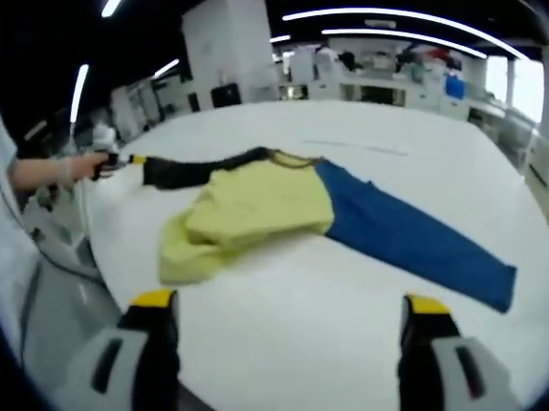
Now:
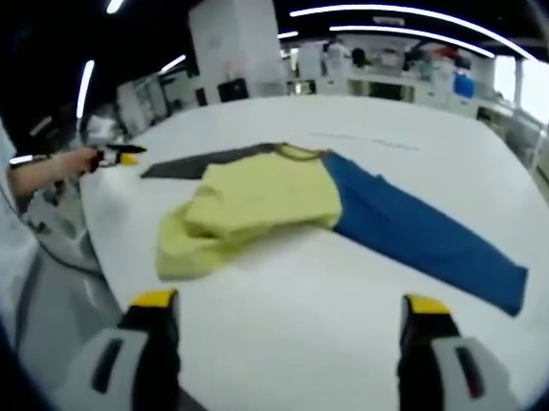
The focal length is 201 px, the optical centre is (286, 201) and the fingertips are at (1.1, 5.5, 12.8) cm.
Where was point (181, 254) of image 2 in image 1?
[183, 261]
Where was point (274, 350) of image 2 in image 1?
[272, 350]
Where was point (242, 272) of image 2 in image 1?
[241, 277]
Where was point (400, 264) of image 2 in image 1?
[392, 267]
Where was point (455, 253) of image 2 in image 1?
[445, 255]
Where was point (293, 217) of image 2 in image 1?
[288, 224]
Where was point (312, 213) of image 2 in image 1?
[306, 220]
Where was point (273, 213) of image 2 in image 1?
[269, 220]
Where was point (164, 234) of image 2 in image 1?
[165, 241]
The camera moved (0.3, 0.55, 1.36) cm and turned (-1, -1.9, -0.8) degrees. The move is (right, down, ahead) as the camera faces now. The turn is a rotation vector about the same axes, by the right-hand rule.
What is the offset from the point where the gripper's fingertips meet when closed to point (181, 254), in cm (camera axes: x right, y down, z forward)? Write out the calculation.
Match in image 1: (183, 261)
Lens distortion: too large to triangulate
Depth ≈ 22.2 cm
Right of the camera ≈ -13.1 cm
Down from the camera ≈ 6.7 cm
From the fingertips = (right, down, depth) - fingertips = (-13.1, 6.7, 22.2) - (1.1, 5.5, 12.8) = (-14.2, 1.2, 9.4) cm
Would closing now pinch that exact spot? no
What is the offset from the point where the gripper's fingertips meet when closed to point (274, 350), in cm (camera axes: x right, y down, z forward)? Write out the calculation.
Match in image 1: (272, 350)
Lens distortion: too large to triangulate
Depth ≈ 15.1 cm
Right of the camera ≈ -1.2 cm
Down from the camera ≈ 14.1 cm
From the fingertips = (right, down, depth) - fingertips = (-1.2, 14.1, 15.1) - (1.1, 5.5, 12.8) = (-2.3, 8.6, 2.3) cm
Would closing now pinch that exact spot? no
